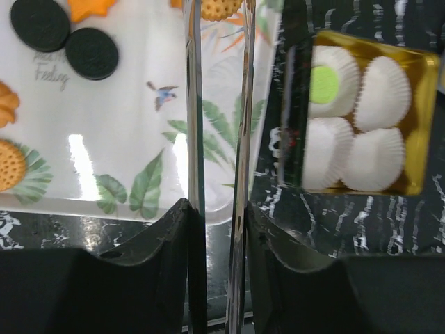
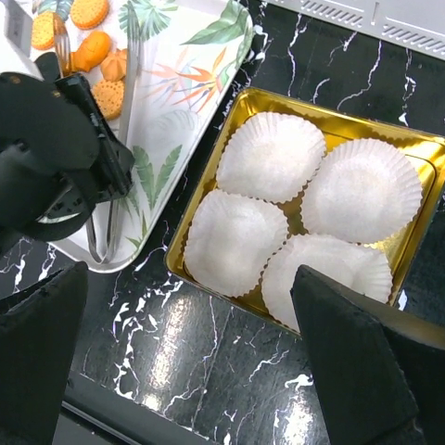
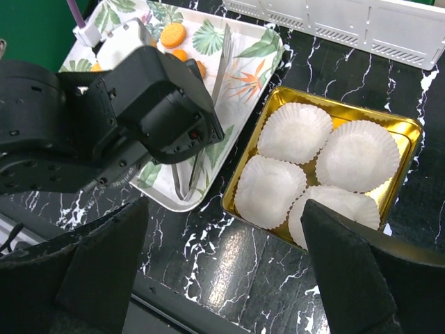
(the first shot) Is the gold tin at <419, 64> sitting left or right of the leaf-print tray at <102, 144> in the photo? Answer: right
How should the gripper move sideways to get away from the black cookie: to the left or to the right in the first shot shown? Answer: right
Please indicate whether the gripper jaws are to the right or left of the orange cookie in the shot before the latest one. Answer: right
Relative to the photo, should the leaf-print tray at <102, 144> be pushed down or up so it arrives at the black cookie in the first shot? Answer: up
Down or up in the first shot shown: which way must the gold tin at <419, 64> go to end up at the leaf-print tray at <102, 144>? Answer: down
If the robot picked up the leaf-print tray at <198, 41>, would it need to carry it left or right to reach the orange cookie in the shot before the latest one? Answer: left
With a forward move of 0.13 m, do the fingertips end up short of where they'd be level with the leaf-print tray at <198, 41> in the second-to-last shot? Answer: Yes.
